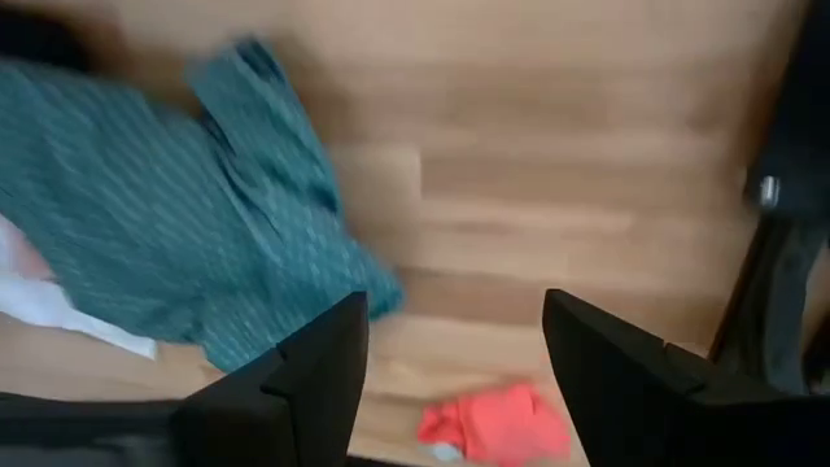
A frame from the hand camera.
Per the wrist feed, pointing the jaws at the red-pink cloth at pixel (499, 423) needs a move down.
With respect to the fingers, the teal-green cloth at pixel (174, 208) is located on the left.
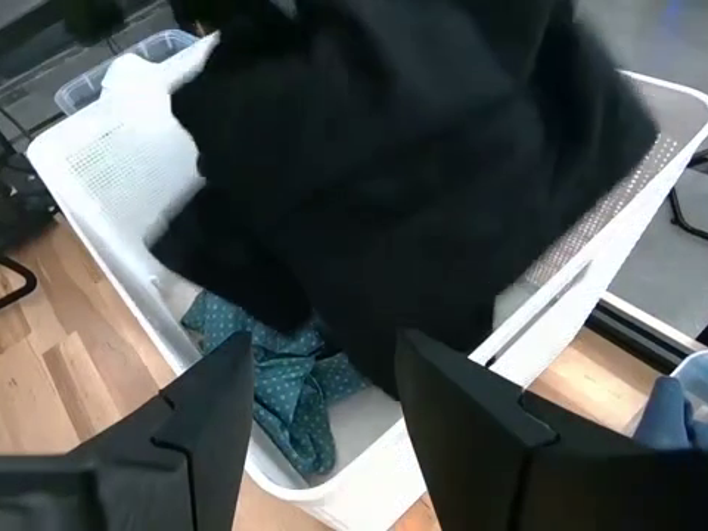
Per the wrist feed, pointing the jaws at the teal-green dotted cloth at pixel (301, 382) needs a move down.
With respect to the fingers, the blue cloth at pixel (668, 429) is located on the right.
